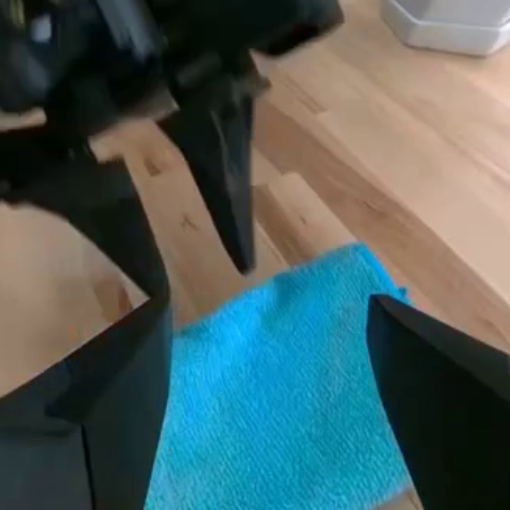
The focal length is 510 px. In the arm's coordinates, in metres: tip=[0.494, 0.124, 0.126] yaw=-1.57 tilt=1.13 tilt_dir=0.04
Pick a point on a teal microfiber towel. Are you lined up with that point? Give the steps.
Teal microfiber towel: pixel (275, 440)
Where the gripper would land if it went straight down: (275, 498)
Offset right in the picture ≈ 0.001 m
Offset up in the picture ≈ 0.023 m
Picture right, in the arm's axes = (cos(yaw), sin(yaw)) = (cos(-1.57), sin(-1.57)) = (0.001, -1.000)
Picture up, in the arm's axes = (-sin(yaw), cos(yaw)) = (1.000, 0.001)
Move = offset right × picture right + offset up × picture up = 0.001 × (0.001, -1.000) + 0.023 × (1.000, 0.001) = (0.023, -0.001) m
Goal = tip + move = (0.494, 0.124) + (0.023, -0.001) = (0.517, 0.123) m
Distance to move = √(0.023² + (-0.001)²) = 0.023 m
Lined up (within 0.02 m)? 0.023 ≥ 0.02, so no
